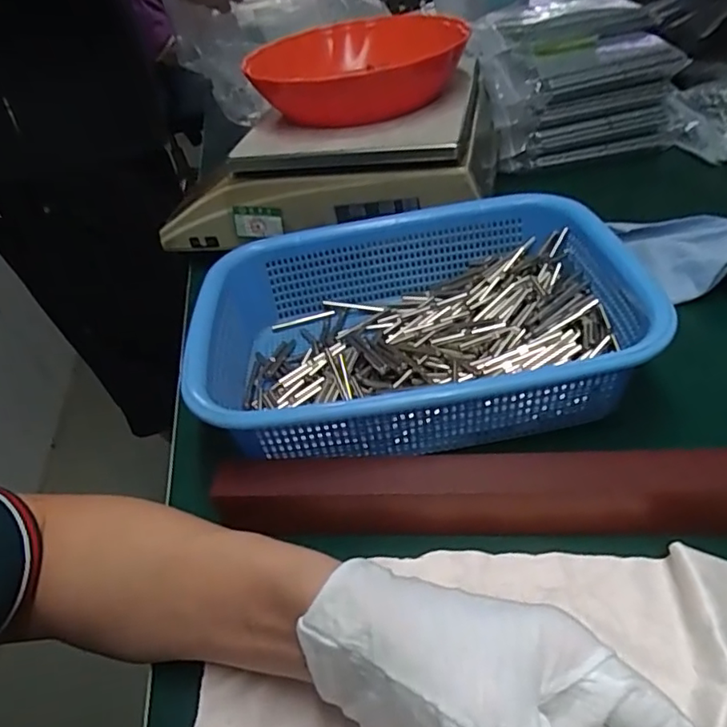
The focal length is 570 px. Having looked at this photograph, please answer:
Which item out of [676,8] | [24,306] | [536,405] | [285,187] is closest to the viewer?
[536,405]

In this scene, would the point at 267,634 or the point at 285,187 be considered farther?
the point at 285,187

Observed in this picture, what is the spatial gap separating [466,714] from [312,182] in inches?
16.68

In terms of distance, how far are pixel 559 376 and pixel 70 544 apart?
10.22 inches

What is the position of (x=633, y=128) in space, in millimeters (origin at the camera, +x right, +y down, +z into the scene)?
(289, -252, 612)

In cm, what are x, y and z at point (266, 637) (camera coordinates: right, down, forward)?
(-3.9, 11.0, 23.0)

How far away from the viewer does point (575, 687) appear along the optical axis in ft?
0.622

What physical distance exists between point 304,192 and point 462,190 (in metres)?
0.137

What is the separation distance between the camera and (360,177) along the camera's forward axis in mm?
483

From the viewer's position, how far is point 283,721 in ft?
0.835

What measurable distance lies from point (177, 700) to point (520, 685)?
0.171m

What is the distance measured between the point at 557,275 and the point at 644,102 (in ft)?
1.033

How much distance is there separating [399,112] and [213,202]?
187 millimetres

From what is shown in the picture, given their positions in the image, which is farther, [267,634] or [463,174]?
[463,174]

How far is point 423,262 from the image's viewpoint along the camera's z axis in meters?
0.470

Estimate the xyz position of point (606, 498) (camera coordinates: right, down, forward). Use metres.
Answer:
(0.125, 0.070, 0.295)

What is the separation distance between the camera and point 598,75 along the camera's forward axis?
581mm

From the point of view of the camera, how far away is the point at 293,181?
1.636 feet

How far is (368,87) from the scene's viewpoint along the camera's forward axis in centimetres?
46.9

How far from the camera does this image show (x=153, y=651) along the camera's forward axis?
26.8cm

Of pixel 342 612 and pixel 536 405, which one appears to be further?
pixel 536 405

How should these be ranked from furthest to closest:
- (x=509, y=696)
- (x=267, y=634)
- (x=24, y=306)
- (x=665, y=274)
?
(x=24, y=306) > (x=665, y=274) > (x=267, y=634) > (x=509, y=696)

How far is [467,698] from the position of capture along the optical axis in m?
0.174
